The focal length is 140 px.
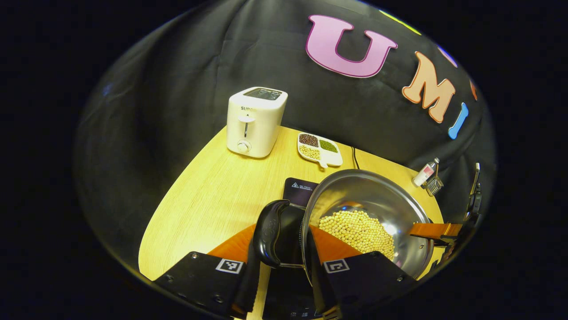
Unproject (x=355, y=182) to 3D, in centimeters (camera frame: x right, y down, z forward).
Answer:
(10.8, 3.1, 19.7)

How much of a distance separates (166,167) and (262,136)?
43.4cm

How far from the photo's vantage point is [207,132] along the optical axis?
1.709 ft

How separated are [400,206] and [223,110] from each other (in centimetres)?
63.0

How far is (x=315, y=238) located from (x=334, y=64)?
1.652 feet

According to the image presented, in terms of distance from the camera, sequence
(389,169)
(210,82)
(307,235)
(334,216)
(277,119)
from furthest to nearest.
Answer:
(389,169), (210,82), (277,119), (334,216), (307,235)

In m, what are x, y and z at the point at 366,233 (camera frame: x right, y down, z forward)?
(0.135, 0.129, 0.178)

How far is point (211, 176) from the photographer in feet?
0.870

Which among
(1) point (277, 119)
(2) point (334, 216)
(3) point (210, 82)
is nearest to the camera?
(2) point (334, 216)

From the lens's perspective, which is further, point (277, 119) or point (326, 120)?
point (326, 120)

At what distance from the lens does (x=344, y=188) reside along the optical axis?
197 millimetres

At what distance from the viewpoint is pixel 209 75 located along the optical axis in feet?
1.162

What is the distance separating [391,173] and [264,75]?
0.659 meters

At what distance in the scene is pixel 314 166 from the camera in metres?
0.375

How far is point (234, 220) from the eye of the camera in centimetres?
21.0

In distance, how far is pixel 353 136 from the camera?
0.510 m

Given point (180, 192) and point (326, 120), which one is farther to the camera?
point (326, 120)

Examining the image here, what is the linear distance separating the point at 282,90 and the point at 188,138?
405 millimetres

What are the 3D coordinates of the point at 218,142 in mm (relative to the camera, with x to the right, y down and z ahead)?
(-182, -66, 357)

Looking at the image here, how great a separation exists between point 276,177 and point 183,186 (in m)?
0.204

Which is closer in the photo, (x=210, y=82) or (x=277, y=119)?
(x=277, y=119)

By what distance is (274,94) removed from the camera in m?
0.348

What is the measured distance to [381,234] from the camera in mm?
178
